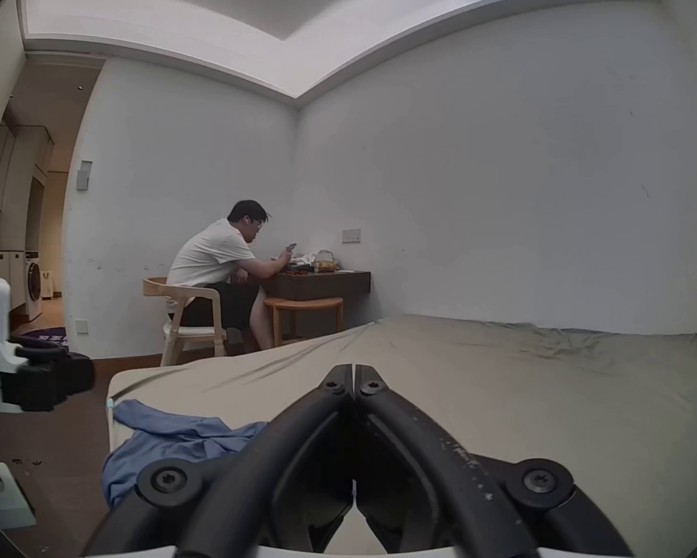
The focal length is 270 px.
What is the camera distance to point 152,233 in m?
1.567

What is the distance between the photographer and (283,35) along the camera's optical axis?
153.1cm

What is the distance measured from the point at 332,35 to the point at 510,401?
2507 mm

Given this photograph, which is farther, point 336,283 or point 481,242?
point 336,283

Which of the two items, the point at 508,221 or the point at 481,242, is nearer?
the point at 508,221

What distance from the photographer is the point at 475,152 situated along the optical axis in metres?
1.226

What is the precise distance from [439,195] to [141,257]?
6.563 feet

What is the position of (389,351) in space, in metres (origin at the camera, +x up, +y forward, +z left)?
(-0.269, 0.969, -0.148)

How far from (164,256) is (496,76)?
2449 mm

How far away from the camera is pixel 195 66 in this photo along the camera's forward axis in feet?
4.841

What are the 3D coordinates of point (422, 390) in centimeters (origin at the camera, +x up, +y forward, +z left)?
(-29.6, 65.5, -19.0)

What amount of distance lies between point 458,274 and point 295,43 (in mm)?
2220

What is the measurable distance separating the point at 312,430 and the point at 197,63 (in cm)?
253.9

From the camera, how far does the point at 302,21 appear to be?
4.549 feet

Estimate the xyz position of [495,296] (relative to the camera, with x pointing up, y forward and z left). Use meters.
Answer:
(-0.103, 1.225, -0.740)

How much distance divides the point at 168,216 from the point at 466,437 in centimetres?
208.4

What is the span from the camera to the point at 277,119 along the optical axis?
219.0 cm

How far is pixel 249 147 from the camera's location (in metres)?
2.040

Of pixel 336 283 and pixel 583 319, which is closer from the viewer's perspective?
pixel 583 319

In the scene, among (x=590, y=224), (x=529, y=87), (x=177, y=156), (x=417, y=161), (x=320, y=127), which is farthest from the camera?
(x=320, y=127)

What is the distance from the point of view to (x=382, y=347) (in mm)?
1002

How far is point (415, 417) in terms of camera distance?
73 mm

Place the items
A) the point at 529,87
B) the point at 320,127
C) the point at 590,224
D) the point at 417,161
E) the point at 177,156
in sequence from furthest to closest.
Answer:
1. the point at 320,127
2. the point at 177,156
3. the point at 417,161
4. the point at 529,87
5. the point at 590,224
